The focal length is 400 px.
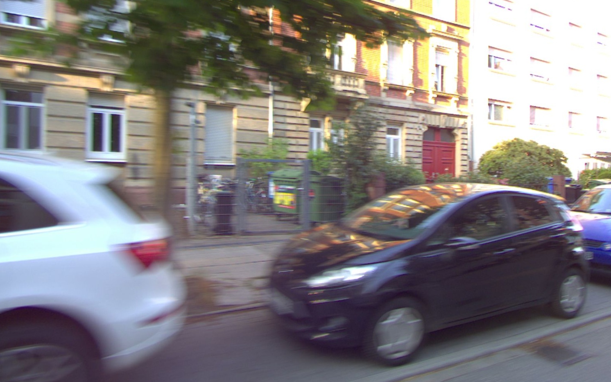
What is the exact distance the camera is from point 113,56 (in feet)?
16.2

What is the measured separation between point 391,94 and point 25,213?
17.3 metres

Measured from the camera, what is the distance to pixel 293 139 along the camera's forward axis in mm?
16192

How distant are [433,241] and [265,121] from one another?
1252cm

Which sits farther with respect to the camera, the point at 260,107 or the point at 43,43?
the point at 260,107

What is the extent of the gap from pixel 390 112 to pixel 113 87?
11382 mm

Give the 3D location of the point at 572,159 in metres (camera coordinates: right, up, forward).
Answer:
(17.57, 1.96, 25.29)

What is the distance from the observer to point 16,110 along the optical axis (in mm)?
12393

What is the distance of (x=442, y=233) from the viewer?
3605mm

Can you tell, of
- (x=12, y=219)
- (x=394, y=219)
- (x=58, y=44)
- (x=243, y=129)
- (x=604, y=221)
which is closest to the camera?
(x=12, y=219)

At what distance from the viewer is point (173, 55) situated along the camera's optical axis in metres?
4.10

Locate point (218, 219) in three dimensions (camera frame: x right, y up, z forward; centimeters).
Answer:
(-191, -59, 914)

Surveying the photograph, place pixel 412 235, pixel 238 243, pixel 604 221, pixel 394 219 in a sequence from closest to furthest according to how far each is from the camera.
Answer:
pixel 412 235, pixel 394 219, pixel 604 221, pixel 238 243

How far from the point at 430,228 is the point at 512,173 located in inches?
471

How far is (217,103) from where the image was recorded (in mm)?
15135

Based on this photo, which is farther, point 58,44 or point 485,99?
point 485,99

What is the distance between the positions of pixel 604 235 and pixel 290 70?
5036 millimetres

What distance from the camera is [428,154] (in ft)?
65.7

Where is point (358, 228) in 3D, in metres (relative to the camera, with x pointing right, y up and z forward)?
(0.52, -0.35, 3.92)

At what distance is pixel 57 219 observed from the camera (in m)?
2.44

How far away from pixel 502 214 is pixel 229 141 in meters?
12.5

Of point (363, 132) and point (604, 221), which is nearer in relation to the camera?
point (604, 221)

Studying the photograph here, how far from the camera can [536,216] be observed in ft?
14.6
